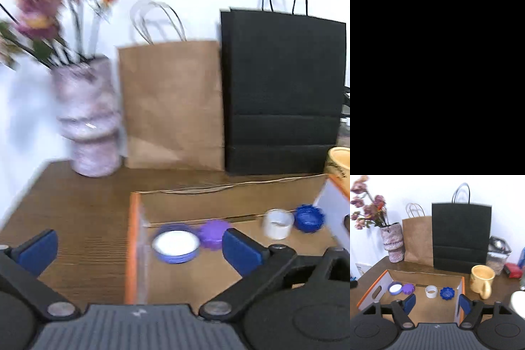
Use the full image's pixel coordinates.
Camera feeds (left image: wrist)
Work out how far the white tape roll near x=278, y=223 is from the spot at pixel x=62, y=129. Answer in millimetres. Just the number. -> 437
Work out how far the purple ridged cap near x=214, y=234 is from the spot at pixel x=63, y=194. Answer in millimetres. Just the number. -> 313
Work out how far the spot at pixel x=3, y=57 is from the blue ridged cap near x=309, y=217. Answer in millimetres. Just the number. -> 582
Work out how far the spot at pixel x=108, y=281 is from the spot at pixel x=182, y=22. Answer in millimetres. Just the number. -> 503
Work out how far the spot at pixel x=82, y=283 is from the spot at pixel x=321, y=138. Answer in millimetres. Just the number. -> 525
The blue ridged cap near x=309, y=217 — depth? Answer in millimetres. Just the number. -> 393
